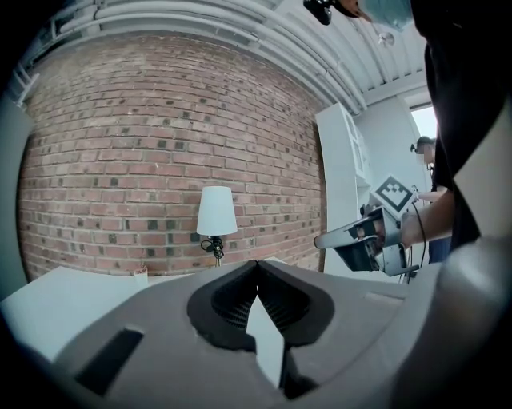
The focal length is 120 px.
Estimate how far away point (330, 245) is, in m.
0.181
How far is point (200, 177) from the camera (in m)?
0.515
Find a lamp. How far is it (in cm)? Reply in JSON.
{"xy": [215, 212], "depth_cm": 40.5}
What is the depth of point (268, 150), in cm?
71.8
